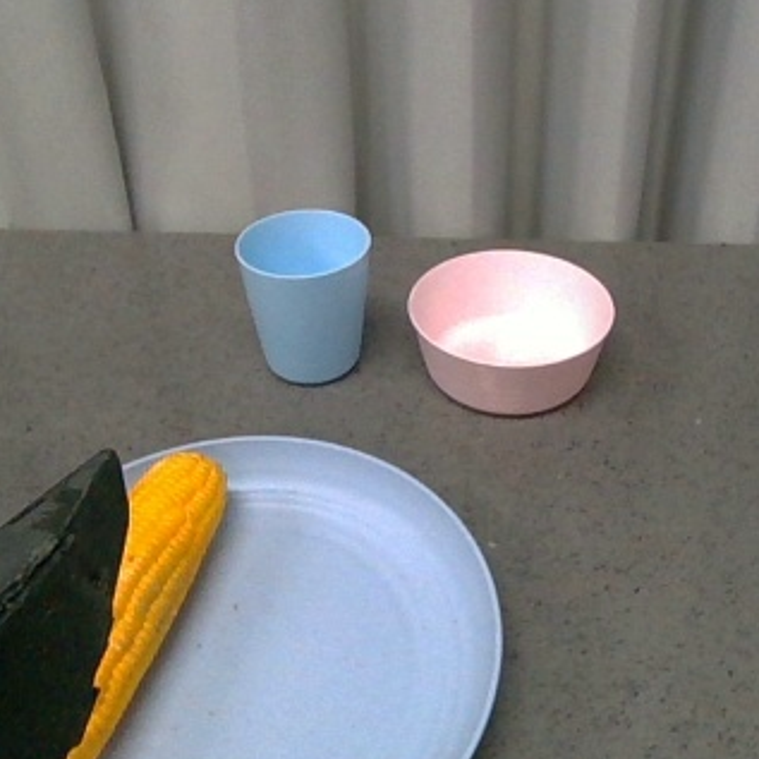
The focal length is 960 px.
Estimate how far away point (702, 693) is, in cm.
38.9
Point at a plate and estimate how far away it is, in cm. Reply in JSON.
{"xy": [350, 633], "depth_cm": 41.1}
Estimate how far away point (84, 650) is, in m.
0.089
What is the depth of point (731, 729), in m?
0.375
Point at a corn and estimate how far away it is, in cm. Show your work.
Pixel: (147, 597)
Edges: (107, 748), (191, 453)
Apparent size = √((191 - 107)² + (748 - 453)²) = 307 px
Physical size ≈ 13.2 cm
Distance = focal length · physical size / apparent size = 960 · 13.2 / 307 = 41.3 cm
